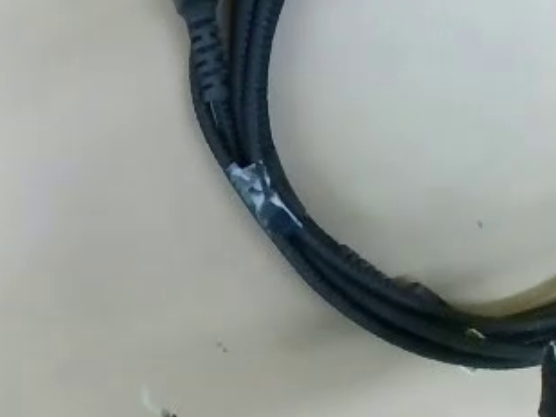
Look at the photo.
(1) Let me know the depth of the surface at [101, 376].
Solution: 19.5 cm
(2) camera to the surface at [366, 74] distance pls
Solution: 16.5 cm
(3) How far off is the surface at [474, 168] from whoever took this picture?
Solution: 17.3 cm
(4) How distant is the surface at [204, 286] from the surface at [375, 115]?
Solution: 6.8 cm
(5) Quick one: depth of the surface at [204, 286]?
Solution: 18.5 cm
